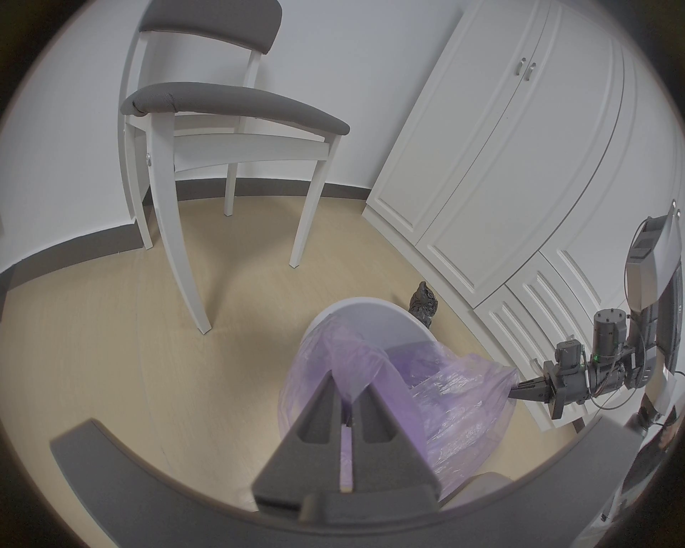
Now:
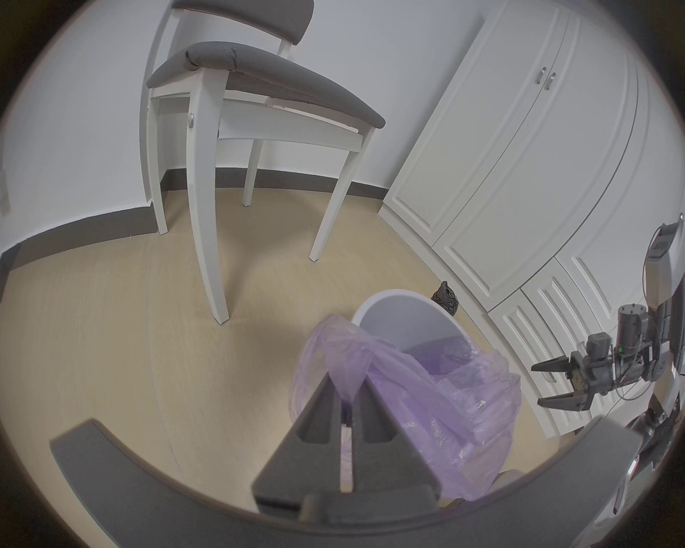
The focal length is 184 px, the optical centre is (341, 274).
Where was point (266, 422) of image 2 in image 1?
[248, 425]
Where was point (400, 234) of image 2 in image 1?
[384, 234]
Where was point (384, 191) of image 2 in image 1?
[367, 191]
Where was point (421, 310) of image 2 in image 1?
[388, 316]
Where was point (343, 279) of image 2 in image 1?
[323, 283]
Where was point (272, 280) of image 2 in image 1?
[252, 289]
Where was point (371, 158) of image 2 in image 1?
[353, 160]
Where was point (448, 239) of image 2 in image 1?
[431, 237]
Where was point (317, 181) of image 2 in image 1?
[298, 186]
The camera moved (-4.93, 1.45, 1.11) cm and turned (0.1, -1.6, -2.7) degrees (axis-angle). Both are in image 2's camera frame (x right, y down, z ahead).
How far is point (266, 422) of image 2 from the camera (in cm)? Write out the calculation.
Same point in image 1: (248, 425)
Lens distortion: too large to triangulate
Depth ≈ 26.1 cm
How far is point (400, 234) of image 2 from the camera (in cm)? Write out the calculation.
Same point in image 1: (384, 234)
Lens distortion: small
Without the rotation = (384, 234) rotated by (-0.1, 1.6, 2.7) degrees = (391, 236)
Shift in x = 391 − 400 = -9 px, too small to triangulate
Depth ≈ 98.5 cm
